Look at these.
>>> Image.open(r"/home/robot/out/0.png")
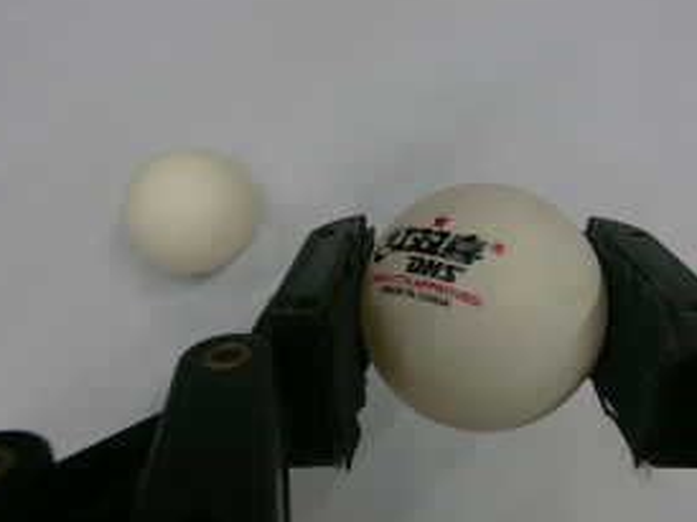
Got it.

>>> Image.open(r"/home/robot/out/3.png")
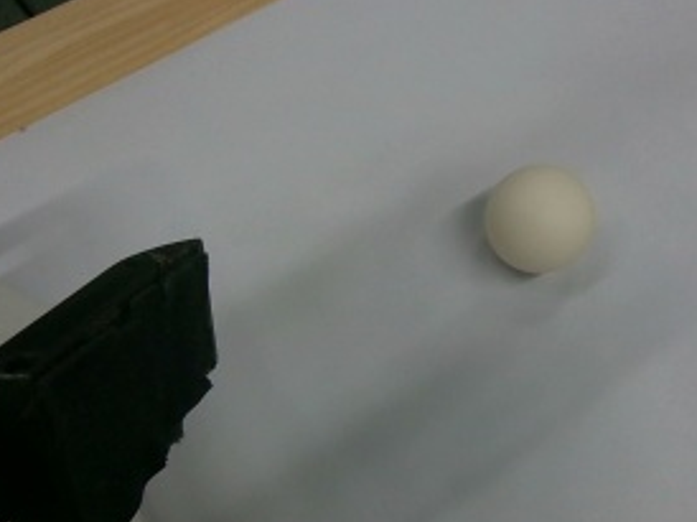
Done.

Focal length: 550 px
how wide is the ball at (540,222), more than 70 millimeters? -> Nope
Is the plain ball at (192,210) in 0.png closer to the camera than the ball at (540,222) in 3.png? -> Yep
